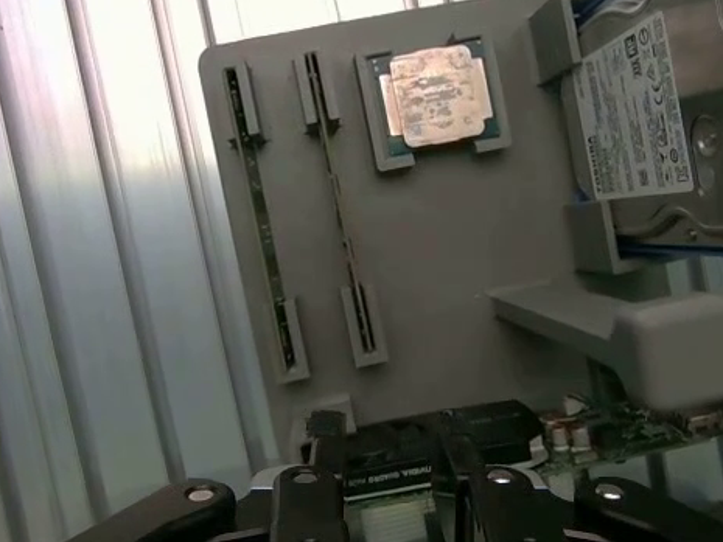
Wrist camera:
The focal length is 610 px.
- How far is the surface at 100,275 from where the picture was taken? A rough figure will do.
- 12 inches.
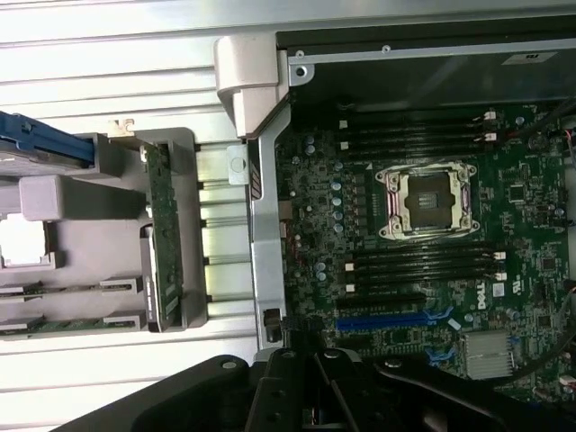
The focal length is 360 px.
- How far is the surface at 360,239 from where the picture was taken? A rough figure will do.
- 14 inches.
